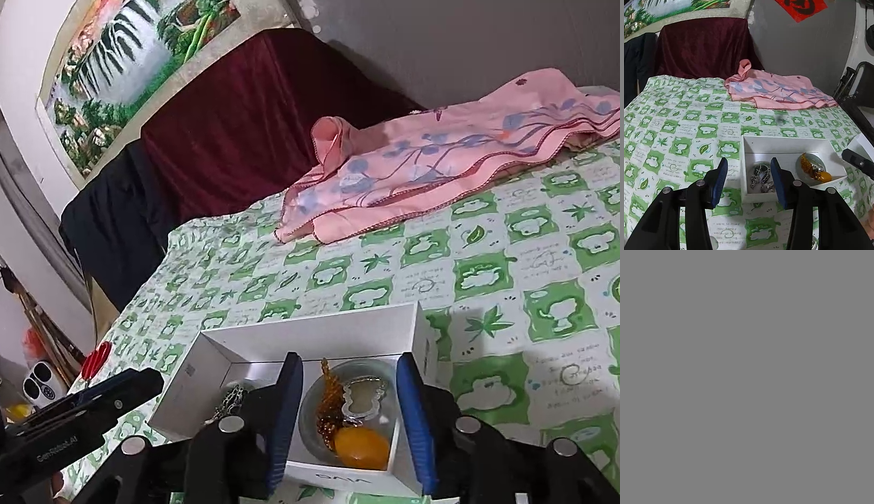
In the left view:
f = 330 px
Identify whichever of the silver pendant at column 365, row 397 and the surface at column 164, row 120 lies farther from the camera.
The surface at column 164, row 120

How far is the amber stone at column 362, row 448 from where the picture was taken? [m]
0.136 m

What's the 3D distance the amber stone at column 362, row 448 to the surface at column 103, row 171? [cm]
108.0 cm

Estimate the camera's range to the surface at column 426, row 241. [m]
0.276 m

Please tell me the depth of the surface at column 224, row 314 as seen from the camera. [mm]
356 mm

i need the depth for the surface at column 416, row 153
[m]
0.392 m

